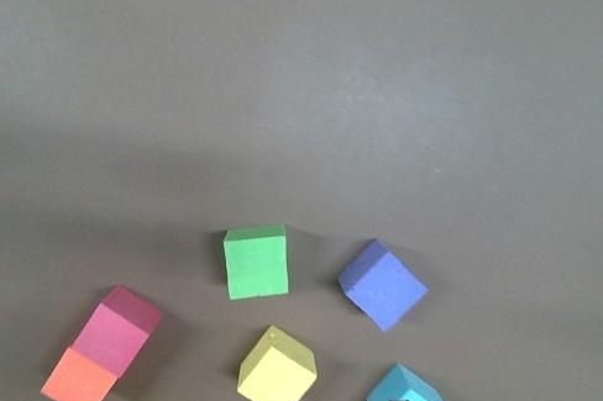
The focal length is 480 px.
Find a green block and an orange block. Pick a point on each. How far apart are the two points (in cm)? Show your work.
Green block: at (256, 251), depth ≈ 46.1 cm
Orange block: at (77, 383), depth ≈ 49.3 cm
Difference in the image plane ≈ 23.3 cm
Depth difference = 49.3 − 46.1 = 3.2 cm
Straight-line distance = √(difference in the image plane² + depth difference²) = √(23.3² + 3.2²) = 23.5 cm
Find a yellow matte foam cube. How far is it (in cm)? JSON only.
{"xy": [278, 370], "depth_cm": 48.9}
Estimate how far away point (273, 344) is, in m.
0.492
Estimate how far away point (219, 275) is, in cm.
53.0
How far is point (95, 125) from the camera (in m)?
0.493
